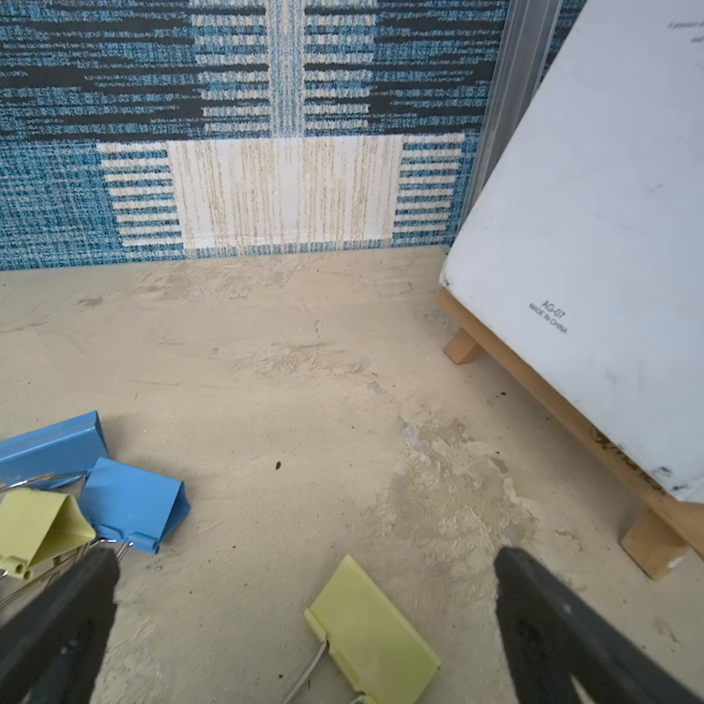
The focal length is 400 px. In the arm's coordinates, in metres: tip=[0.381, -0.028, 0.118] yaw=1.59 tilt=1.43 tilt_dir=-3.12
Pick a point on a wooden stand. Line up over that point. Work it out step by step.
Wooden stand: pixel (572, 419)
Going straight down, the gripper lands: below the picture
Offset right in the picture ≈ 0.145 m
Offset up in the picture ≈ 0.109 m
Picture right, in the arm's axes = (cos(yaw), sin(yaw)) = (cos(1.59), sin(1.59)) = (-0.019, 1.000)
Picture up, in the arm's axes = (-sin(yaw), cos(yaw)) = (-1.000, -0.019)
Move = offset right × picture right + offset up × picture up = 0.145 × (-0.019, 1.000) + 0.109 × (-1.000, -0.019) = (-0.112, 0.143) m
New position = tip + move = (0.381, -0.028) + (-0.112, 0.143) = (0.269, 0.115) m
Distance to move = √((-0.112)² + 0.143²) = 0.182 m
Lined up before moving (within 0.02 m)? 0.182 ≥ 0.02, so no
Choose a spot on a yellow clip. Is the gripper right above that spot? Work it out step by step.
Yellow clip: pixel (369, 635)
Going straight down, the gripper lands: below the picture
Offset right in the picture ≈ 0.029 m
Offset up in the picture ≈ 0.029 m
Picture right, in the arm's axes = (cos(yaw), sin(yaw)) = (cos(1.59), sin(1.59)) = (-0.019, 1.000)
Picture up, in the arm's axes = (-sin(yaw), cos(yaw)) = (-1.000, -0.019)
Move = offset right × picture right + offset up × picture up = 0.029 × (-0.019, 1.000) + 0.029 × (-1.000, -0.019) = (-0.030, 0.028) m
New position = tip + move = (0.381, -0.028) + (-0.030, 0.028) = (0.351, 0.000) m
Distance to move = √((-0.030)² + 0.028²) = 0.041 m
Lined up (within 0.02 m)? 0.041 ≥ 0.02, so no
